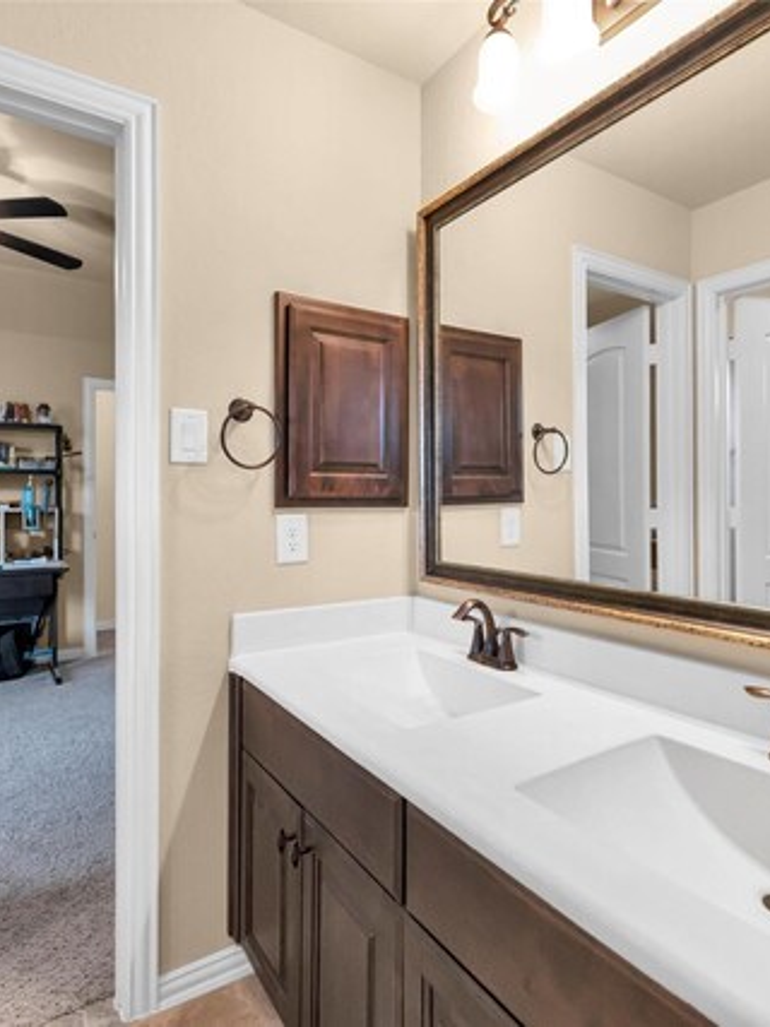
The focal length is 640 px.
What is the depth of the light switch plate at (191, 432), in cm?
152.1
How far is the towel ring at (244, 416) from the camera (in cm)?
158.0
